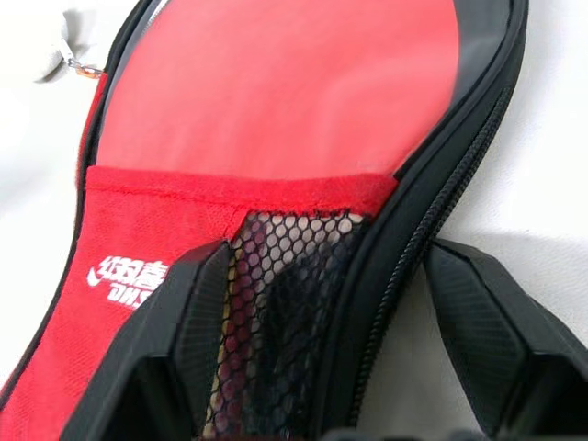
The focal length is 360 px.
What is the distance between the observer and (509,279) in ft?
0.238

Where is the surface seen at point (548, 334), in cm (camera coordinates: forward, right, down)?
(6.2, 4.5, 2.0)

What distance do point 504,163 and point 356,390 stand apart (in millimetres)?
77

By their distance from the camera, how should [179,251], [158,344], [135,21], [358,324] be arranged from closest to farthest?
[158,344] → [358,324] → [179,251] → [135,21]

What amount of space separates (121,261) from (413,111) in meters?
0.105

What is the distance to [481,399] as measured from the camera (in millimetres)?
72

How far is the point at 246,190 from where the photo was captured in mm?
109

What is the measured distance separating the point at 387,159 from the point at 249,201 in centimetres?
4.1

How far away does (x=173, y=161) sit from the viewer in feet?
0.442

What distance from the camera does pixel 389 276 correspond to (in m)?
0.084

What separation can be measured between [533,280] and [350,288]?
0.051 meters

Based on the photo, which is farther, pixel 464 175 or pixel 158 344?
pixel 464 175

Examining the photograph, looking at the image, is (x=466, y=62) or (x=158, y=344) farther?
(x=466, y=62)

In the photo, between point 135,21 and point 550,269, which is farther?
point 135,21

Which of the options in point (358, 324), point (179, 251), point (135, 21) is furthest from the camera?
point (135, 21)

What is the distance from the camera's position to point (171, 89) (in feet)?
0.481

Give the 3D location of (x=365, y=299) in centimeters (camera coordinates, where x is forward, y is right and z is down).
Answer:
(8.2, 1.7, 1.8)

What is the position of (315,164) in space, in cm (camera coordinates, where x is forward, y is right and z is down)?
(10.3, 0.8, -1.6)

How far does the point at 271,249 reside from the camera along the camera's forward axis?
0.102m

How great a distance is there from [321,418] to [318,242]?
0.040 meters

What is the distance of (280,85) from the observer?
0.124m

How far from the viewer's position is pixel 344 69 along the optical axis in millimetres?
114
